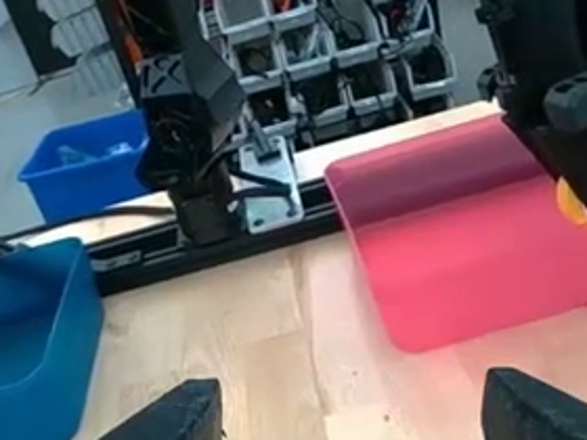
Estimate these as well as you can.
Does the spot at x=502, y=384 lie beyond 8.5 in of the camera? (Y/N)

N.

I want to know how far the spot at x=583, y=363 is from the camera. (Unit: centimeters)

About 40.0 cm.

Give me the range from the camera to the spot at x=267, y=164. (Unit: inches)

About 27.0 in.

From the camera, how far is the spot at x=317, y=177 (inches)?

About 26.4 in.

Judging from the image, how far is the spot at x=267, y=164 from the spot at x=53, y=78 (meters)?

About 4.395 m.

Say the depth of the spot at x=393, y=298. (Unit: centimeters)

About 41.6 cm.

